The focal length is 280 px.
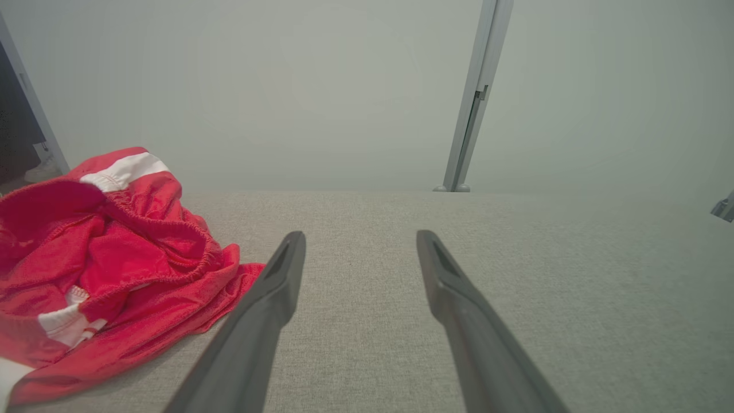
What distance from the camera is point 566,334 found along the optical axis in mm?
237

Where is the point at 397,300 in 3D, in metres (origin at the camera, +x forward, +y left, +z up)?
(0.259, -0.028, -0.074)

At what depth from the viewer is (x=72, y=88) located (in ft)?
1.916

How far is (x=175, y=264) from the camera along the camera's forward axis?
9.29 inches

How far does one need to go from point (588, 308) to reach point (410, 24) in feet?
1.988

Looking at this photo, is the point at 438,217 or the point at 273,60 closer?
the point at 438,217

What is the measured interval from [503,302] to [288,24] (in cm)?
63.7

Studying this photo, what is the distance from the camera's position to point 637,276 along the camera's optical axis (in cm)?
30.3

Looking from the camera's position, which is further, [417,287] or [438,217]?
[438,217]

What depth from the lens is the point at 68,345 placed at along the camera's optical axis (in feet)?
0.607

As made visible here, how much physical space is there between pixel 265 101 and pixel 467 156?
0.532 m

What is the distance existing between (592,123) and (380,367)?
2.884 ft

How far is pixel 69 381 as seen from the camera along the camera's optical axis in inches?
6.85

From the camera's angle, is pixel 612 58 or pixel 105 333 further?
pixel 612 58

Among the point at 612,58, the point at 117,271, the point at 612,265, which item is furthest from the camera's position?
the point at 612,58

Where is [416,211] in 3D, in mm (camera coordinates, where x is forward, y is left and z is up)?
(406, -71, 11)

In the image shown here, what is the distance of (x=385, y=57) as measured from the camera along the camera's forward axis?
61.6cm

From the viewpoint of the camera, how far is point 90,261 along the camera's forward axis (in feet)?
0.703

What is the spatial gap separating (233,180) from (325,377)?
661 millimetres

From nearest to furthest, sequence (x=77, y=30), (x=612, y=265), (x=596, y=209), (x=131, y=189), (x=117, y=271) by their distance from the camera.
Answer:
(x=117, y=271), (x=131, y=189), (x=612, y=265), (x=596, y=209), (x=77, y=30)

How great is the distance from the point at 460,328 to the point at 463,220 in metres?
0.341

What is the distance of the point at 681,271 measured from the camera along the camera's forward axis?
31.8 cm

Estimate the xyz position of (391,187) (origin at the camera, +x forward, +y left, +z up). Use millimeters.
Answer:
(778, -67, 88)
